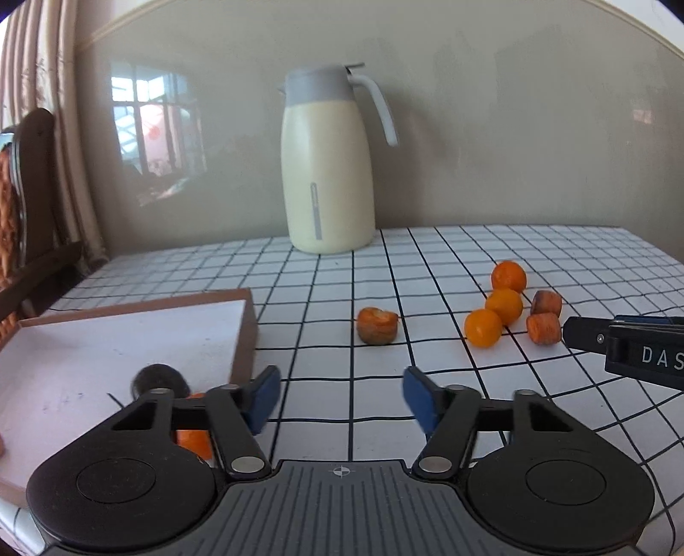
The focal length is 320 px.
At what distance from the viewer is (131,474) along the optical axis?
0.049 m

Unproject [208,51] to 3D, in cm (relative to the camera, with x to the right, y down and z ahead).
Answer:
(-24.8, -45.5, 42.8)

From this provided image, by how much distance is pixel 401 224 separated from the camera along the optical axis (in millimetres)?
568

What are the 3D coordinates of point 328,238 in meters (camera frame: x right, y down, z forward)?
(-0.019, -0.079, 0.438)

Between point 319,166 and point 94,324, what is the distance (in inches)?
13.17

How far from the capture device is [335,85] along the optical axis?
1.180 feet

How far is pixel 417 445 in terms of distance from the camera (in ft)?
0.565

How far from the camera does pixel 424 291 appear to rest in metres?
0.337

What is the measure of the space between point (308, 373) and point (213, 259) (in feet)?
1.079

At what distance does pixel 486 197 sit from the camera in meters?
0.536

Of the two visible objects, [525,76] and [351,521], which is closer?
[351,521]

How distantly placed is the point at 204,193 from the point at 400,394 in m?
0.532

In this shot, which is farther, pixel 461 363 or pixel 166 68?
pixel 166 68

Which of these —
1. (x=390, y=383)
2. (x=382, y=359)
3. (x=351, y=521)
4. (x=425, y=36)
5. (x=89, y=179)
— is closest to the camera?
(x=351, y=521)

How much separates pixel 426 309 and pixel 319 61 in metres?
0.455

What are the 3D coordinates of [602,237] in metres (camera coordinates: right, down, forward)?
(0.498, -0.111, 0.453)

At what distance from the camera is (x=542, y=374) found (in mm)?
205

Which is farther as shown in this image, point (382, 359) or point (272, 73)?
point (272, 73)

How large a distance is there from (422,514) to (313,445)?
0.482ft

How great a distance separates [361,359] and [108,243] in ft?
2.278

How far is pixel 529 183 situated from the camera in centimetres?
51.5

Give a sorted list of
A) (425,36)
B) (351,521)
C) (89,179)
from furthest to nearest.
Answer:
(89,179) → (425,36) → (351,521)

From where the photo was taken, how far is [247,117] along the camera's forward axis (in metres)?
0.493
